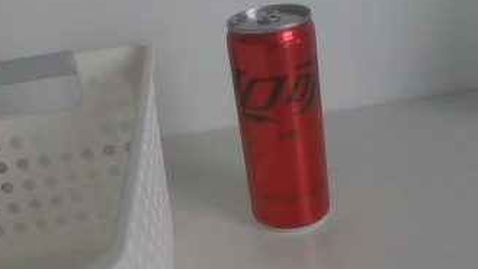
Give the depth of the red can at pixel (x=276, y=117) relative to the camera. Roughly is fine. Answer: Close to 16 in.
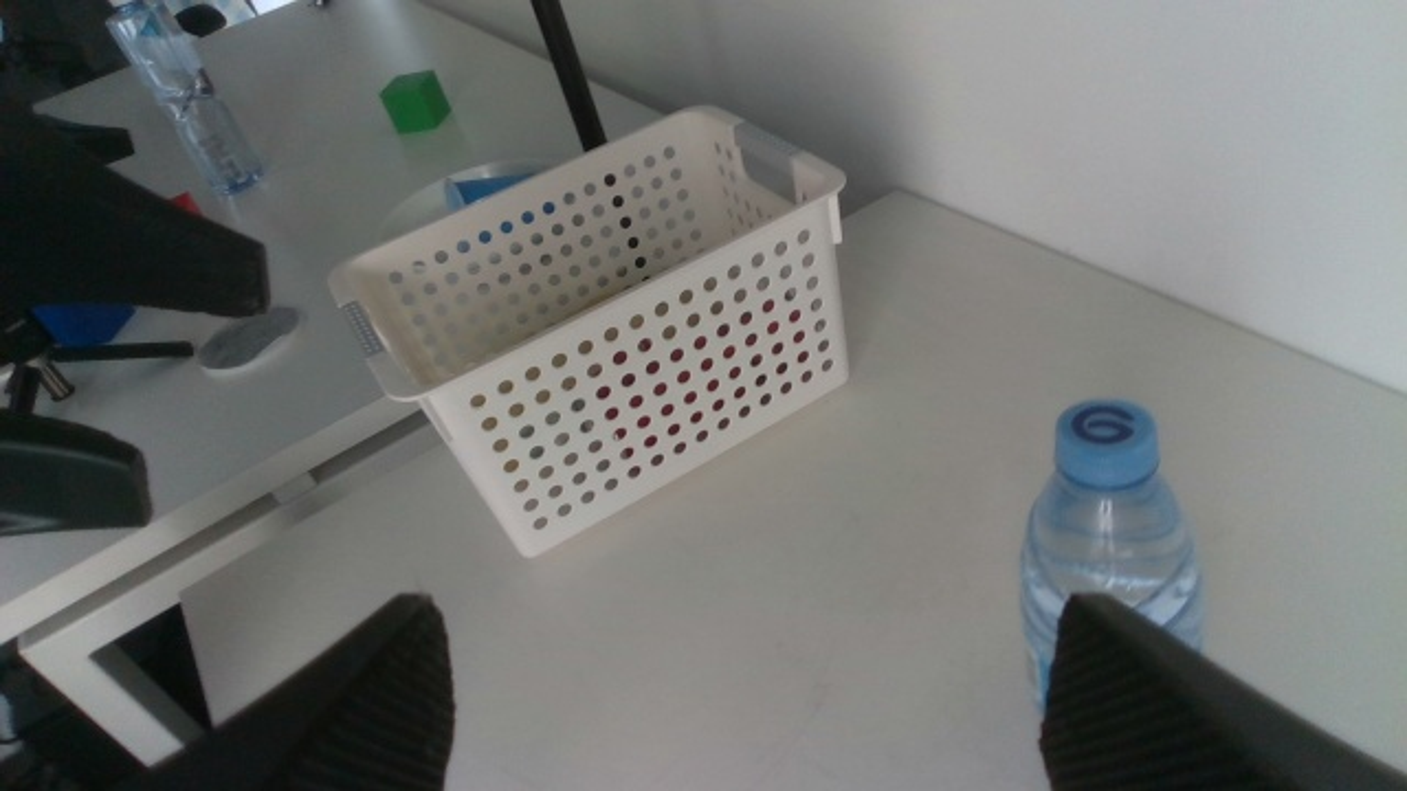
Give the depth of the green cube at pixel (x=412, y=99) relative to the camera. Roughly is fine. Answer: Close to 43 in.
